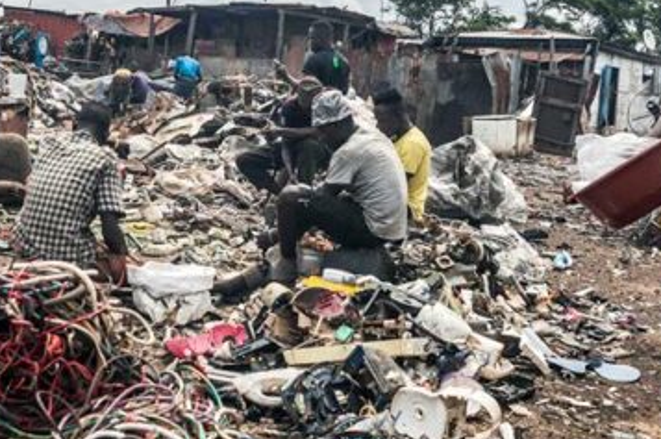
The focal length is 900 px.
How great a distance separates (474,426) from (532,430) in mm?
336

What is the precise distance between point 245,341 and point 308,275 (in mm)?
1117

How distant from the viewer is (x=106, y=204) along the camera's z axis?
4.68 meters

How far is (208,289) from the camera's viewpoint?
5163mm

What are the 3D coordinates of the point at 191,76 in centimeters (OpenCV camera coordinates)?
(-265, -271, 1714)

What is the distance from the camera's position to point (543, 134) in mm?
16677

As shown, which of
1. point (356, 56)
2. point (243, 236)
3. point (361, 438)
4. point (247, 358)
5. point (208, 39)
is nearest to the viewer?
point (361, 438)

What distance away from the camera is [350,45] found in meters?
23.7

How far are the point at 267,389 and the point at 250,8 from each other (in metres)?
21.1

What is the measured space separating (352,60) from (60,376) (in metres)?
19.5

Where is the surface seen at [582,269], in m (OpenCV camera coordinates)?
(2.14, 0.43, 7.70)

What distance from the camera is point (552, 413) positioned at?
424 cm

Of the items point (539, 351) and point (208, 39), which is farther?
point (208, 39)

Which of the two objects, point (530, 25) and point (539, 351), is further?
point (530, 25)

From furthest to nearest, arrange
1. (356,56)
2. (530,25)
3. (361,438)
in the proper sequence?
(530,25), (356,56), (361,438)

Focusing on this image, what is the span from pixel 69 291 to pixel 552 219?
7.96m

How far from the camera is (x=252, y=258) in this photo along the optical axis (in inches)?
274

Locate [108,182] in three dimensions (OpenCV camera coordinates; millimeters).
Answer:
(-1164, -193, 4686)

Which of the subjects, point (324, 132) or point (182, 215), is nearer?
point (324, 132)

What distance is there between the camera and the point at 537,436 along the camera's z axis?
155 inches

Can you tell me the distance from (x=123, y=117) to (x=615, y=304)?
369 inches

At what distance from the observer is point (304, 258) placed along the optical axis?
19.2 ft

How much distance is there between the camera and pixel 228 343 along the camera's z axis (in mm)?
4665
